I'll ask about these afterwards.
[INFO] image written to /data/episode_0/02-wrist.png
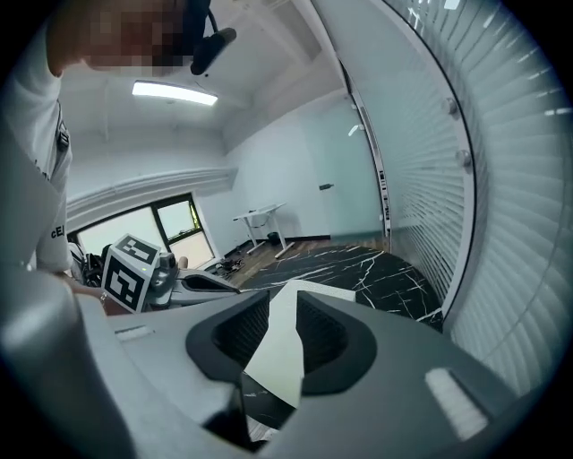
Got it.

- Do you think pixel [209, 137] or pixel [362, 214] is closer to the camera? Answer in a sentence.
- Pixel [362, 214] sits closer.
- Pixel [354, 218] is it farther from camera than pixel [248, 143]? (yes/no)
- no
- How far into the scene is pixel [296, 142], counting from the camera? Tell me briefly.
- Roughly 6.9 ft from the viewpoint.
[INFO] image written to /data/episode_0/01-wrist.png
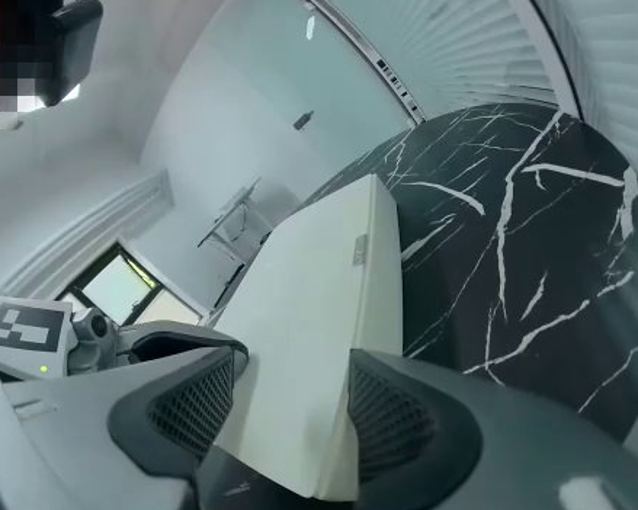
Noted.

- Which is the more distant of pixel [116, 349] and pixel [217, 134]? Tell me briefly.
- pixel [217, 134]
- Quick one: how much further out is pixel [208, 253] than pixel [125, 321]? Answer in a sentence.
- Depth difference is 3.4 ft.
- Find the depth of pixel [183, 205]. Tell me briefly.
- Roughly 9.6 ft.
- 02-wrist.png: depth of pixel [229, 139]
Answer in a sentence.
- That's 9.5 ft.
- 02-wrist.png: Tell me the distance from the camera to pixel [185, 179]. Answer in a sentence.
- It's roughly 7.9 ft from the lens.
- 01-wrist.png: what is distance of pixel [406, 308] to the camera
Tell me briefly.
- Maybe 0.6 ft.
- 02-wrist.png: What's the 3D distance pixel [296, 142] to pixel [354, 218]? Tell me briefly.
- About 5.2 ft.
